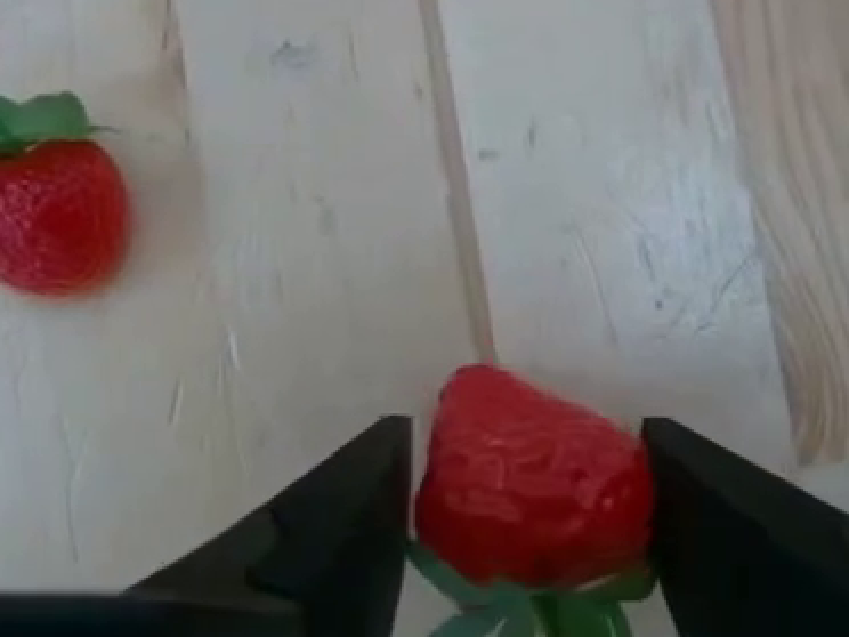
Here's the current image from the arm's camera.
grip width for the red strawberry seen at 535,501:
1 inch
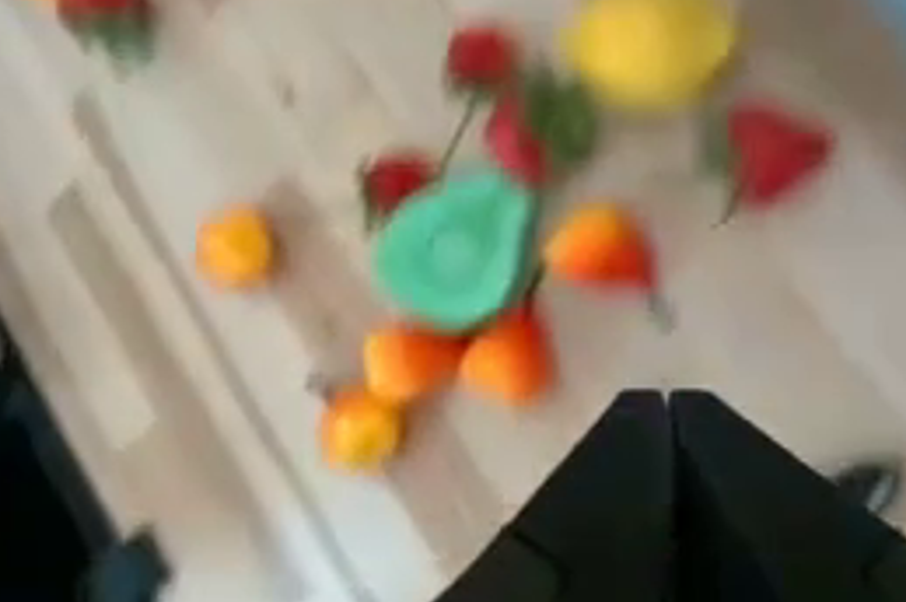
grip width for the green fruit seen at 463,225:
2 inches
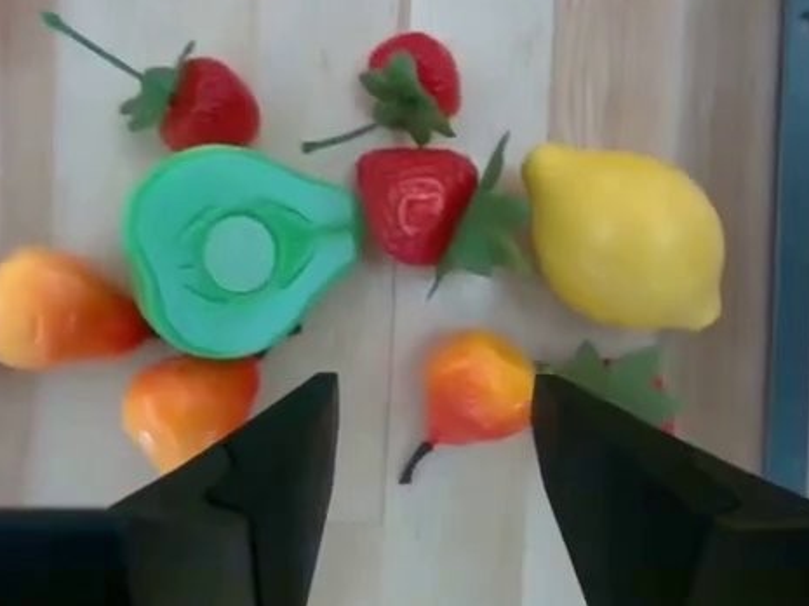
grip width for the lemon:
2 inches
